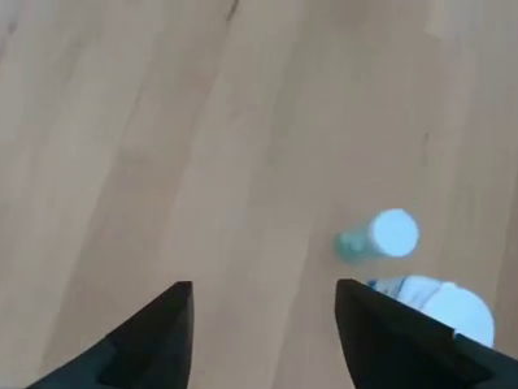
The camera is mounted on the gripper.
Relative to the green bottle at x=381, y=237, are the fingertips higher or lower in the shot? The fingertips are lower in the shot.
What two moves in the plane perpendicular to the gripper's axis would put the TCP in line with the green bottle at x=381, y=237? The in-plane displacement from the gripper axis to the green bottle at x=381, y=237 amounts to 2.9 inches to the right and 1.1 inches down.
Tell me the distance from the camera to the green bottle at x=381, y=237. Looks like 9.0 inches.
